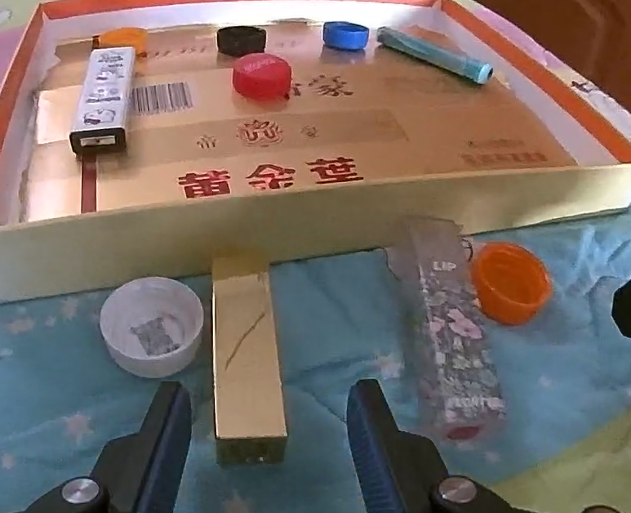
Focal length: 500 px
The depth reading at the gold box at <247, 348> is 5in.
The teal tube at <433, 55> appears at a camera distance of 12in.
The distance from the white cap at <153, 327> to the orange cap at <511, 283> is 5in.
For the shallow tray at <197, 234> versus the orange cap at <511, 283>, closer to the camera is the shallow tray.
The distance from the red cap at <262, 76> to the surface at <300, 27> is 5in.
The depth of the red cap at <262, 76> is 9in.
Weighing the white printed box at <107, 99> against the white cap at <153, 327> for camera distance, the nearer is the white cap.
